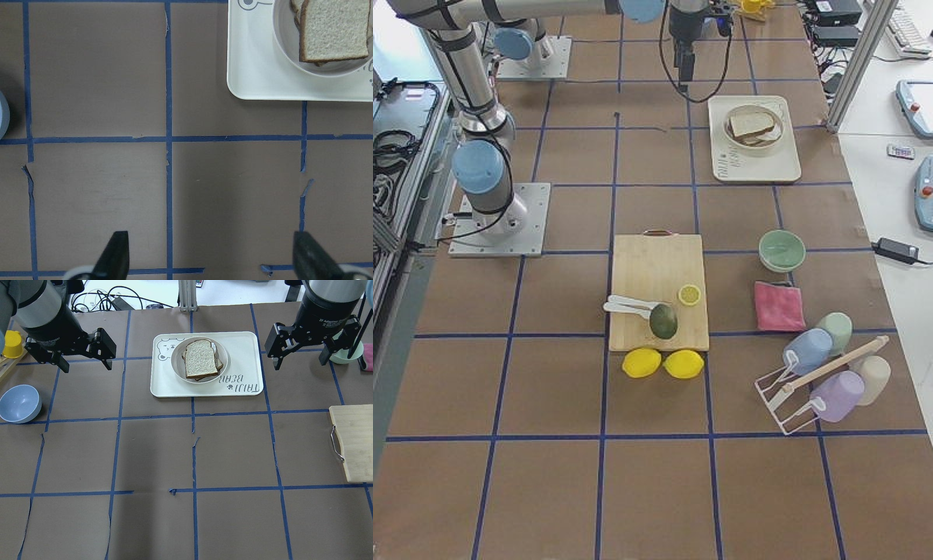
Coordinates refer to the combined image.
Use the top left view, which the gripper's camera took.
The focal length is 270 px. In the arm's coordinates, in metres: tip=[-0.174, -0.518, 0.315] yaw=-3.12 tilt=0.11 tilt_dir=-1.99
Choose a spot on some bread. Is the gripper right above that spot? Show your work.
Bread: at (333, 28)
Going straight down, the gripper lands at: (188, 171)
Offset right in the image ≈ 0.241 m
Offset up in the image ≈ 0.235 m
Image right, in the arm's axes = (cos(yaw), sin(yaw)) = (cos(-3.12), sin(-3.12)) = (-1.000, -0.022)
Image up, in the arm's axes = (-sin(yaw), cos(yaw)) = (0.022, -1.000)
Move = offset right * image right + offset up * image up = 0.241 * (-1.000, -0.022) + 0.235 * (0.022, -1.000) = (-0.236, -0.240) m
Goal = tip + move = (-0.174, -0.518) + (-0.236, -0.240) = (-0.410, -0.758) m
Distance to move = sqrt((-0.236)^2 + (-0.240)^2) = 0.337 m
Lined up (within 0.02 m)? 0.337 >= 0.02, so no
